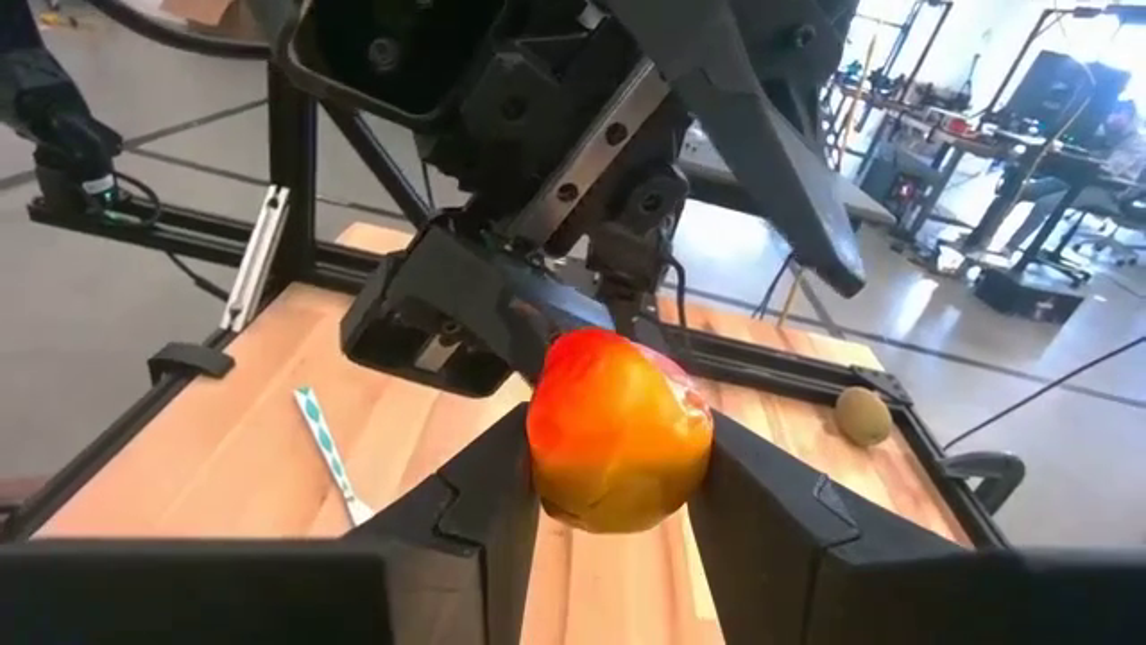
How broad is the orange-red fruit at (620, 430)? (Unit: cm) Just the number. Answer: 2.9
Need depth of the orange-red fruit at (620, 430) from the camera. (Unit: cm) Just the number. Answer: 8.4
